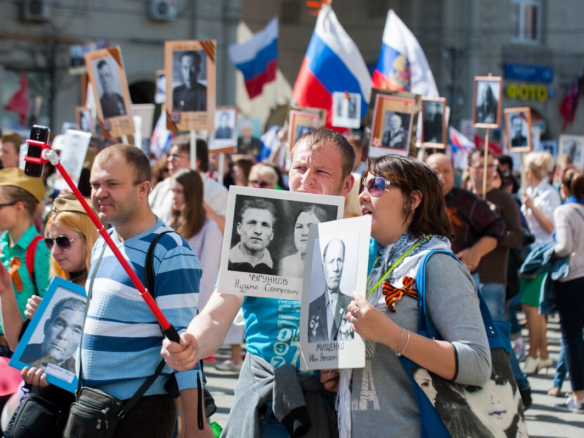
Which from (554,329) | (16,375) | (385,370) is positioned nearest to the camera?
(385,370)

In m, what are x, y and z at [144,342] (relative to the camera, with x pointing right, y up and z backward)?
(-0.58, -0.48, -3.39)

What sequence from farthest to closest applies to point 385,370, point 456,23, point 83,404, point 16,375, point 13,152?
point 456,23, point 13,152, point 16,375, point 83,404, point 385,370

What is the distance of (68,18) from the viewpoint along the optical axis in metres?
24.8

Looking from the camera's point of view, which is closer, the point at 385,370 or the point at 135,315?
the point at 385,370

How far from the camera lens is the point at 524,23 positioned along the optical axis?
32.4m

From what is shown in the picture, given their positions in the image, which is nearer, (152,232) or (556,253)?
(152,232)

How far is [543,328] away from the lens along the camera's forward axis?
885 cm

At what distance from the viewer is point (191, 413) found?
10.9ft

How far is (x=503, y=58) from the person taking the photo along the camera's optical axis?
31.2 meters

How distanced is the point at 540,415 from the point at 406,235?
481 cm

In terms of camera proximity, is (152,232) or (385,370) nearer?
(385,370)

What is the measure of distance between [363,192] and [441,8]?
29083mm

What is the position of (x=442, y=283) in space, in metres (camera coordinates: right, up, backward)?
(0.46, -0.20, -2.63)

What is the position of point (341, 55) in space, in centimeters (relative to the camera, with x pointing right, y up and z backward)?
(66, 216, -1152)

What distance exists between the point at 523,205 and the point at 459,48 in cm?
2033

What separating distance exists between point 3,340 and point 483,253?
362 centimetres

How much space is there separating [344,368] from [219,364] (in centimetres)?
635

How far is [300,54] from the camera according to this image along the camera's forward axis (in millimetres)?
33500

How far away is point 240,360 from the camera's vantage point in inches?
344

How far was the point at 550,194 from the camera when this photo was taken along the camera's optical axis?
10.2 m

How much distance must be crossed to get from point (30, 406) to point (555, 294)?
18.0 feet

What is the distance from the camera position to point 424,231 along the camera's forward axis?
2.85m
